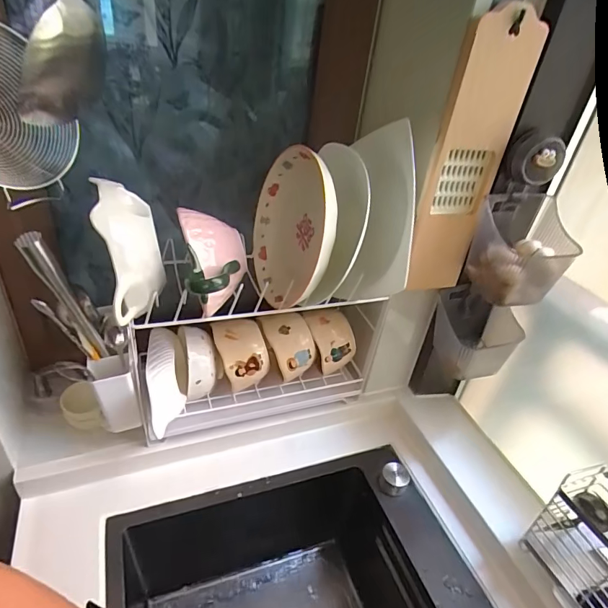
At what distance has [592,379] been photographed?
0.752m

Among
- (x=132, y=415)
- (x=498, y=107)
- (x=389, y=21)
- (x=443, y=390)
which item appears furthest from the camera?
(x=443, y=390)

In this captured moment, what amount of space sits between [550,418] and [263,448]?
0.521 m

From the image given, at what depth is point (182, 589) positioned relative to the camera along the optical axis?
0.673 meters

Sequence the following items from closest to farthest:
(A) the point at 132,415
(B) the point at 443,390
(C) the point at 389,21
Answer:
(A) the point at 132,415 → (C) the point at 389,21 → (B) the point at 443,390

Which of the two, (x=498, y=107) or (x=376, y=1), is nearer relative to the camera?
(x=498, y=107)

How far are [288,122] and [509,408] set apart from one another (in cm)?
63.8

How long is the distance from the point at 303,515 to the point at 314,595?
121mm

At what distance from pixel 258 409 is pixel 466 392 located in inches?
15.32

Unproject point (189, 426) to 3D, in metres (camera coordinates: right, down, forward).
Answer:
(-0.166, 0.178, 0.609)

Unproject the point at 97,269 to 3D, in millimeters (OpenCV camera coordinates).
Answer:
(-319, -53, 648)

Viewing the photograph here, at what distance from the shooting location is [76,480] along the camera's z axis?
0.588 metres

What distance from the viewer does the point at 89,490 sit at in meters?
0.591

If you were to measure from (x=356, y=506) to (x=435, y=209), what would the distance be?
21.46 inches

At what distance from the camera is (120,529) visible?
553mm

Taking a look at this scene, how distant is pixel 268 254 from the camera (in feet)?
2.052

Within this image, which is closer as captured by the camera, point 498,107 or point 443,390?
point 498,107

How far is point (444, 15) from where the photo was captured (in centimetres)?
69.0

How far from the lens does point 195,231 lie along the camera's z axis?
459mm

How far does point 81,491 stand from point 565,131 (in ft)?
2.572

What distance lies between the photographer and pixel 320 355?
2.139 ft

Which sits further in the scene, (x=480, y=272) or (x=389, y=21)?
(x=389, y=21)

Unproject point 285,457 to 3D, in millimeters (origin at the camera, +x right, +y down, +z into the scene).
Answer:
(-30, 244, 670)
